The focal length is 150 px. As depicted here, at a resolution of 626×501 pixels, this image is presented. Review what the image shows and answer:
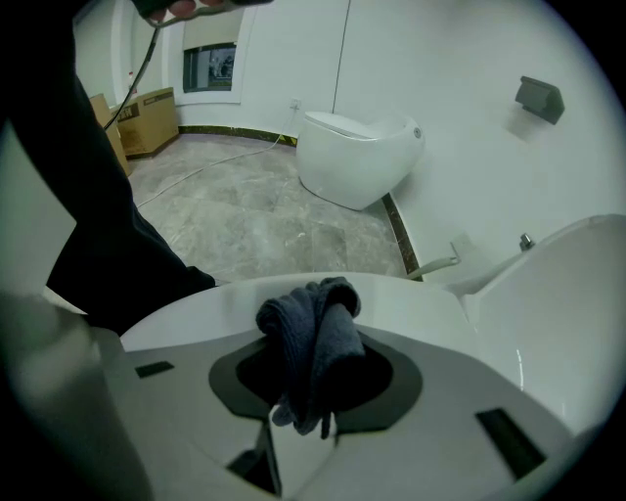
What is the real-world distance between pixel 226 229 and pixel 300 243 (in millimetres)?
353

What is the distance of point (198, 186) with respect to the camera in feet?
2.314

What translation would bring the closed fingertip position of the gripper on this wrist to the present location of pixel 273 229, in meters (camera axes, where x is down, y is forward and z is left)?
(-0.161, 0.582, 0.195)

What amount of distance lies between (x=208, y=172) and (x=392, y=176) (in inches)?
44.47

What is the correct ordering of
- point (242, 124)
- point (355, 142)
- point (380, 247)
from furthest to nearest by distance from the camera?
point (242, 124) → point (380, 247) → point (355, 142)

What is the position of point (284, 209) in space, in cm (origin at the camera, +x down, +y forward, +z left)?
(-22.9, 78.0, 17.1)

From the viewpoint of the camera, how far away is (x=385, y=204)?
43.55 inches

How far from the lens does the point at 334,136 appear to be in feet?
1.910

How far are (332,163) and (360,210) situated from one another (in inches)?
15.66

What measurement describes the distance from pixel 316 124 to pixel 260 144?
869mm

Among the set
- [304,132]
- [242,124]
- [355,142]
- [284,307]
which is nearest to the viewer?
[284,307]

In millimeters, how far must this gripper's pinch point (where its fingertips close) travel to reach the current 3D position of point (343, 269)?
588

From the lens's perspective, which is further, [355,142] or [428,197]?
[428,197]

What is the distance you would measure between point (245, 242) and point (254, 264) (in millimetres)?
120

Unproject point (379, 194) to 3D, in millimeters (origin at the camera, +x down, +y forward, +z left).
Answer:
(-340, 801, -374)

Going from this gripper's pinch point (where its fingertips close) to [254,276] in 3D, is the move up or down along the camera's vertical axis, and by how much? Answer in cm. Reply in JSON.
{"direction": "down", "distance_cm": 4.2}

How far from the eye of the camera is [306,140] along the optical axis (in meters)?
0.673

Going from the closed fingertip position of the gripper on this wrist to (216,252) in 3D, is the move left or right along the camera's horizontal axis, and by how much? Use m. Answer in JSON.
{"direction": "left", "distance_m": 0.402}

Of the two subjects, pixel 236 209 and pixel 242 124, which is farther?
pixel 242 124

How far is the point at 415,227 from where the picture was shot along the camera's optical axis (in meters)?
0.787

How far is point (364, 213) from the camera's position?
0.970 m

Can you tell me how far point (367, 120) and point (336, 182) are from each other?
2.419ft

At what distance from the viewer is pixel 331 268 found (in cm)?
66.1

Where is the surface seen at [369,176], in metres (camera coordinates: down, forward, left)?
(-0.389, 0.691, -0.277)

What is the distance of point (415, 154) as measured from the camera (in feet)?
1.873

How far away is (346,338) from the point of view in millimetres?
70

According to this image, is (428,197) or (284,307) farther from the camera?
(428,197)
